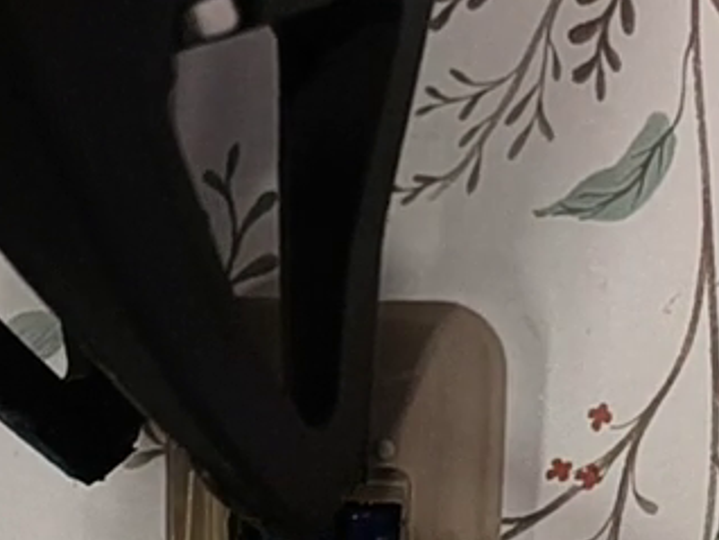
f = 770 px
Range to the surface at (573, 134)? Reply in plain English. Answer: The surface at (573, 134) lies at roughly 12 centimetres from the camera.
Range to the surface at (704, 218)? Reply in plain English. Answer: The surface at (704, 218) lies at roughly 12 centimetres from the camera.
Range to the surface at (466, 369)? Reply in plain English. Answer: The surface at (466, 369) lies at roughly 10 centimetres from the camera.
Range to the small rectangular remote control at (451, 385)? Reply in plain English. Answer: The small rectangular remote control at (451, 385) lies at roughly 10 centimetres from the camera.
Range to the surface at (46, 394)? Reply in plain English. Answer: The surface at (46, 394) lies at roughly 11 centimetres from the camera.
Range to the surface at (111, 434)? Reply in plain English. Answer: The surface at (111, 434) lies at roughly 11 centimetres from the camera.
